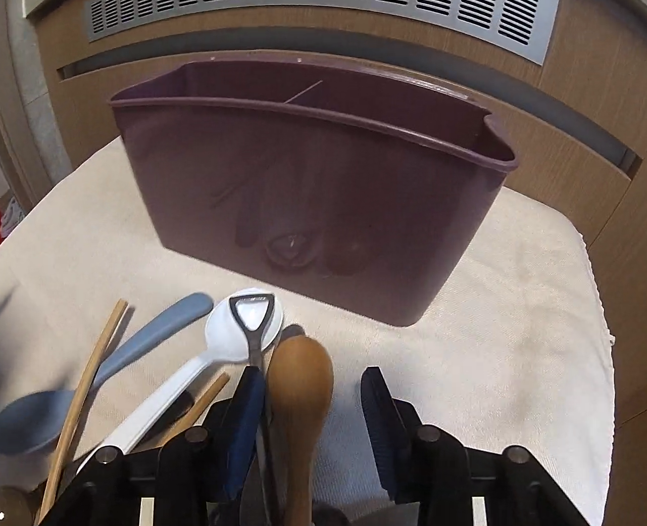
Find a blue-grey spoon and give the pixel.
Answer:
(37,421)

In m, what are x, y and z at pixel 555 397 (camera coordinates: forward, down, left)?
(0.124, 0.069, -0.130)

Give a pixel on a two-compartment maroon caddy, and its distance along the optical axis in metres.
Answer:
(315, 194), 0.114 metres

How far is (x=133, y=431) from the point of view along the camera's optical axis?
0.305 feet

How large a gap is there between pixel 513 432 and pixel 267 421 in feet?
0.39

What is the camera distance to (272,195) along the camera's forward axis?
0.12 metres

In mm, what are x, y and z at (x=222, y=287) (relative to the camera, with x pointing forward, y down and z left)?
(165, 13, 55)

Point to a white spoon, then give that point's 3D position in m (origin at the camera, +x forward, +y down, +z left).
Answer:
(234, 330), at (0.146, 0.033, 0.044)

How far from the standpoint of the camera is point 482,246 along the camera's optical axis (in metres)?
0.21

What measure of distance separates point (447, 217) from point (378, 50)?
230 millimetres

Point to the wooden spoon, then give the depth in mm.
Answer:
(302, 386), 118 mm

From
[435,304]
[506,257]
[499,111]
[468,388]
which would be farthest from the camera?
[499,111]

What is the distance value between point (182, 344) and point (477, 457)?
137 mm

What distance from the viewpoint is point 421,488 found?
0.199ft

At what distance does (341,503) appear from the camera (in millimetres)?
97

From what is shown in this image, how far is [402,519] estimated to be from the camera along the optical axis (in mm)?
92

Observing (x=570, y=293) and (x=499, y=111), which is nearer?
(x=570, y=293)

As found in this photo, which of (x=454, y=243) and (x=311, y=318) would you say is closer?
(x=454, y=243)

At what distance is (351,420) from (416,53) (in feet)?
0.95

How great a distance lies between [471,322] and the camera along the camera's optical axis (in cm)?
16.2

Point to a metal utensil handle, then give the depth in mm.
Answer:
[254,315], 149 mm

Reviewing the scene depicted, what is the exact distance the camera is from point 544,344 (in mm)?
149

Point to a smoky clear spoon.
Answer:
(7, 512)
